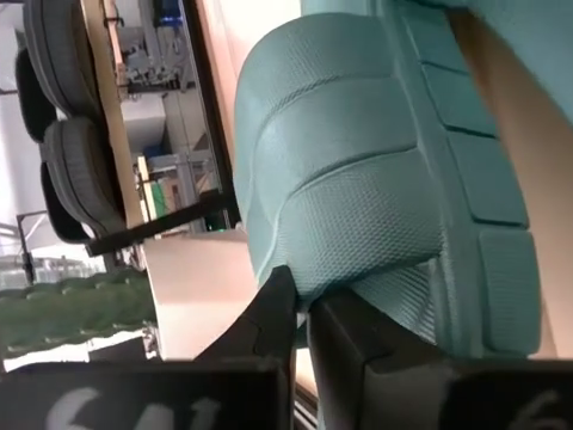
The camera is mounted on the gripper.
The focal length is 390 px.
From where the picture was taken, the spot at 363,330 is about 0.2 feet away.
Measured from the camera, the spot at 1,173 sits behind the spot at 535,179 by 10.6 feet.
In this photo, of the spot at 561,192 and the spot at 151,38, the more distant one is the spot at 151,38.
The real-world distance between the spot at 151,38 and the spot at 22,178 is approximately 5.7 feet.
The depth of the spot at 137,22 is 11.0 feet.
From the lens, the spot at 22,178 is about 11.3 feet away.
